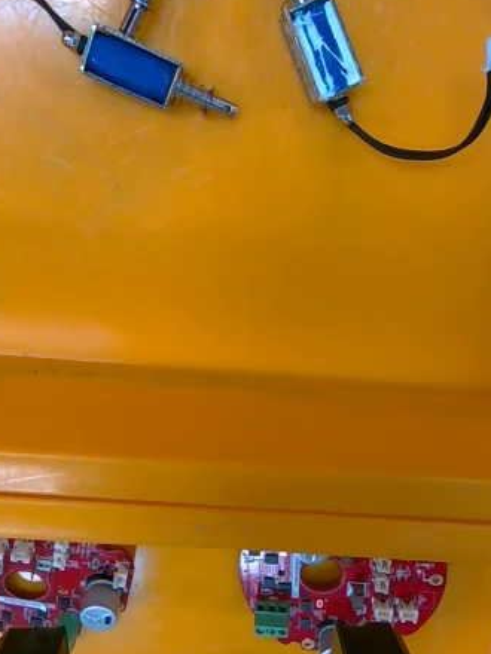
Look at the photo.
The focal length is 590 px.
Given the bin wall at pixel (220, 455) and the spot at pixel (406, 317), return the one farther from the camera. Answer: the spot at pixel (406, 317)
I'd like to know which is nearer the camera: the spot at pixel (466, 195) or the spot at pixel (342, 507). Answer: the spot at pixel (342, 507)
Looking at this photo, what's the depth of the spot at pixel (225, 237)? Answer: approx. 21.9 cm
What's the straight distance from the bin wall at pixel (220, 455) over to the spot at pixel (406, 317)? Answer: approx. 10.0 cm
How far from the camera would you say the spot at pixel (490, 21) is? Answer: approx. 20.6 cm
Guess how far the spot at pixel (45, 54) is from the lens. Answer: approx. 19.5 cm
